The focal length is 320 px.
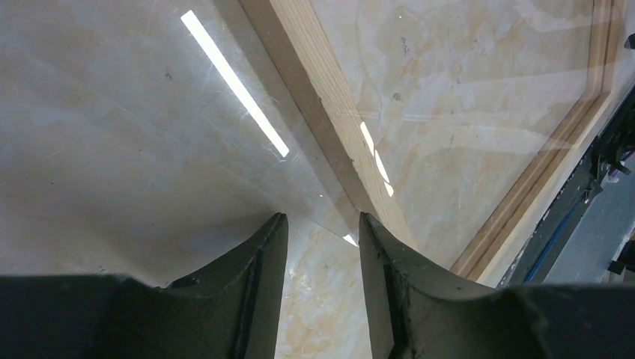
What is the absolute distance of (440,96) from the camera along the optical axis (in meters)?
0.201

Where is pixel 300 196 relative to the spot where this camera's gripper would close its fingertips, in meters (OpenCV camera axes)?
(-0.011, -0.011, 0.008)

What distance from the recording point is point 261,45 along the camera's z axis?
0.125 m

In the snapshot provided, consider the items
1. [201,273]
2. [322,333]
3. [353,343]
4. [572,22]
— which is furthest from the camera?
[572,22]

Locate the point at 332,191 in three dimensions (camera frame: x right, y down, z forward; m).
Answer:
(0.005, 0.006, 0.169)

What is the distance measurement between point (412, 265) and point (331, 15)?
0.109 meters

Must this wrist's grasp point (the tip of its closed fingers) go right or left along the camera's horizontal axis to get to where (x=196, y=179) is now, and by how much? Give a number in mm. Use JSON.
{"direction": "left", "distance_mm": 49}

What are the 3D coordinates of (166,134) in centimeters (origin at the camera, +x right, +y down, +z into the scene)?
(-5.5, -1.6, 11.3)

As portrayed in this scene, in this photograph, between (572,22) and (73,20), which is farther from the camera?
(572,22)

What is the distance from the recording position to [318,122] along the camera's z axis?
13.8cm

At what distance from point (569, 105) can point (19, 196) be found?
43.6 cm

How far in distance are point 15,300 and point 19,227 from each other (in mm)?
88

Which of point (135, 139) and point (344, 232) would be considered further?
point (344, 232)

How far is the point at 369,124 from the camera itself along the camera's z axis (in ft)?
0.562

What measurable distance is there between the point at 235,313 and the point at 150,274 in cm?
7.9

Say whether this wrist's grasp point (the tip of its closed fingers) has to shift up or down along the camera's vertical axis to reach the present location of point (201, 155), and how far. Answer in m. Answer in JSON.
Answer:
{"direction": "up", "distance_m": 0.028}

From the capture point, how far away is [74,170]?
100mm

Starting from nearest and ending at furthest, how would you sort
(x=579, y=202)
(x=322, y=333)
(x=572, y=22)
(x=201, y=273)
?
(x=201, y=273) → (x=322, y=333) → (x=572, y=22) → (x=579, y=202)

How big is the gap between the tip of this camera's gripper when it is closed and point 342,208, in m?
0.030

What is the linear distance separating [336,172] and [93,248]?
0.344 feet

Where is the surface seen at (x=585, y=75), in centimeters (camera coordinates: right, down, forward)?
(28.2, -11.2, 34.3)

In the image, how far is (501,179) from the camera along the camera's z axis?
0.948 ft

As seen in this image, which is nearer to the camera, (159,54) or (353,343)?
(159,54)

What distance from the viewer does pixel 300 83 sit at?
12.6 cm

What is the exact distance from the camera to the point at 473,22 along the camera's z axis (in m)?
0.200

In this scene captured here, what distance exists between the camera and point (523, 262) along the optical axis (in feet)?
1.288
